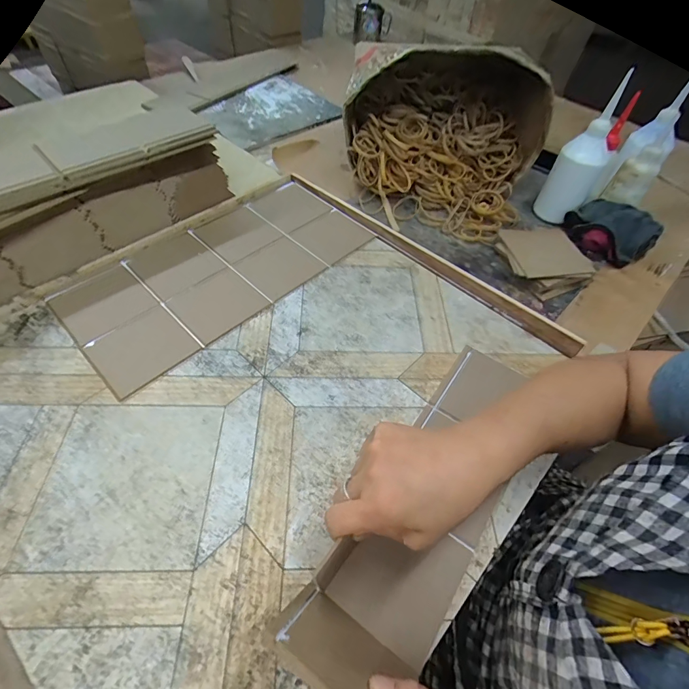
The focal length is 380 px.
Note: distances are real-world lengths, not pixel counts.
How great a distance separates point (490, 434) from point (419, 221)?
0.443 m

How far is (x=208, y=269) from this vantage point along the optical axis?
21.70 inches

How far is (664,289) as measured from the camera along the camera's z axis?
603mm

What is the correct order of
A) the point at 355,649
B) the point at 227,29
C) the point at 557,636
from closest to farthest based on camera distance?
the point at 557,636 < the point at 355,649 < the point at 227,29

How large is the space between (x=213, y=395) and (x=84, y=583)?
0.650ft

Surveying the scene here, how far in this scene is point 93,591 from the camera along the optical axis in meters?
0.322

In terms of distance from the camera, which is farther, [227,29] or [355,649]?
[227,29]

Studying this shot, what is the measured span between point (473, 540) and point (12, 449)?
47.1cm

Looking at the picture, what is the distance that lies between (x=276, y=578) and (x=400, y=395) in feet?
0.733

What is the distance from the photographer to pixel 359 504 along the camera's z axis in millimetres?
246

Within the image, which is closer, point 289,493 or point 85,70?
point 289,493

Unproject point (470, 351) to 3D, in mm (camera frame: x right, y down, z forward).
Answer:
(162, 9, 486)

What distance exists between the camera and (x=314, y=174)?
696 mm

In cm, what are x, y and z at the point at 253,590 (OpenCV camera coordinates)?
(-7.9, 21.2, 32.7)

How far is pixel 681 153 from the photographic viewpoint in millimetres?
789

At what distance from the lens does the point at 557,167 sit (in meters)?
0.590

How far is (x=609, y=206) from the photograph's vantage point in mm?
600

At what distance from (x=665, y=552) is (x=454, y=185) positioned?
0.583 m

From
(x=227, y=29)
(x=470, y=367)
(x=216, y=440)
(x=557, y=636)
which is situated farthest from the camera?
(x=227, y=29)

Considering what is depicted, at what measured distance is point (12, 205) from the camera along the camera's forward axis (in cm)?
45.3

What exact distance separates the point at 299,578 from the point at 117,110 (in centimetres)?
96.8

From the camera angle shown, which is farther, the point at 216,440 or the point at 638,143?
the point at 638,143

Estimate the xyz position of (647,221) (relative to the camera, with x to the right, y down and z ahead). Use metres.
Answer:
(0.484, -0.197, 0.606)
